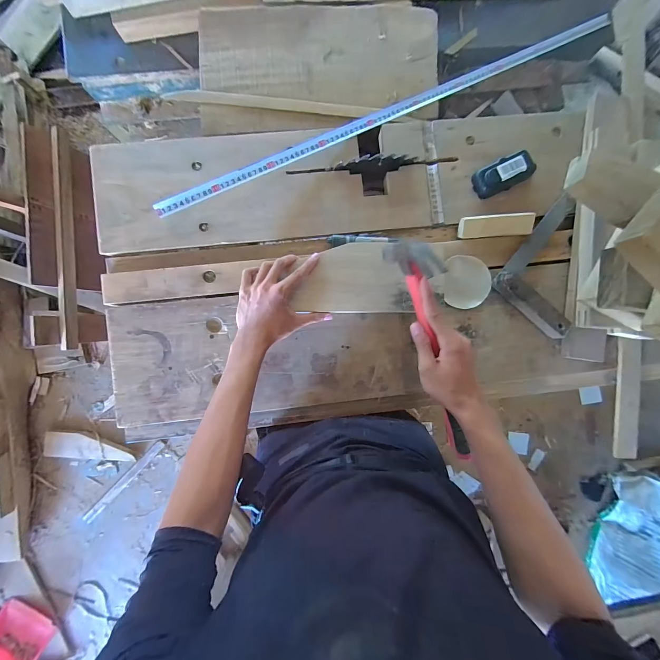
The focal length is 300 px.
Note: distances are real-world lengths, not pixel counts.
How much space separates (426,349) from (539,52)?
692mm

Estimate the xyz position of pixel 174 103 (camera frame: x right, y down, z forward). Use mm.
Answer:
(-338, -493, 642)

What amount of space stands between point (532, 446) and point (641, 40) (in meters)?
1.949

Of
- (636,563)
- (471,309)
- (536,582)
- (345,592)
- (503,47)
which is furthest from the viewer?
(636,563)

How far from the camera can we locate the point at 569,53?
0.635 metres

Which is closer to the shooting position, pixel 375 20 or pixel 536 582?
pixel 536 582

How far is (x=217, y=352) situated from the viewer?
20.13 inches

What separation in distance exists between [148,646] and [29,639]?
1936 millimetres

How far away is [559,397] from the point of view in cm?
138.2

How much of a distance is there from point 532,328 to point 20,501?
1974mm

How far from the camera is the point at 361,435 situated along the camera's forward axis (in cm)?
44.7

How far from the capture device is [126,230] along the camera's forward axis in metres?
0.509

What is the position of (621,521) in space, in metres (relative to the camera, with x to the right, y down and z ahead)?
(1.362, 0.896, 1.382)

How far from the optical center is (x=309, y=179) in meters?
0.517

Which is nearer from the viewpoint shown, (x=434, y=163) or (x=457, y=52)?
(x=434, y=163)

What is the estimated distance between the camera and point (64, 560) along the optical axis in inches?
51.62

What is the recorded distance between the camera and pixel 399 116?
0.541 m

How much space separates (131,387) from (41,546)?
1.489 m

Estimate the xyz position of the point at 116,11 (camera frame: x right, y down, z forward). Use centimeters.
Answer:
(-40.2, -59.9, 55.5)

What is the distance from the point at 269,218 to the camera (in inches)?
20.62

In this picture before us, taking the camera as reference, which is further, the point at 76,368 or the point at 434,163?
the point at 76,368

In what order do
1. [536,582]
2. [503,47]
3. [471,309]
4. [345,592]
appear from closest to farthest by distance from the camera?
[345,592], [536,582], [471,309], [503,47]

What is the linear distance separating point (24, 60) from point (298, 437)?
1.993 meters
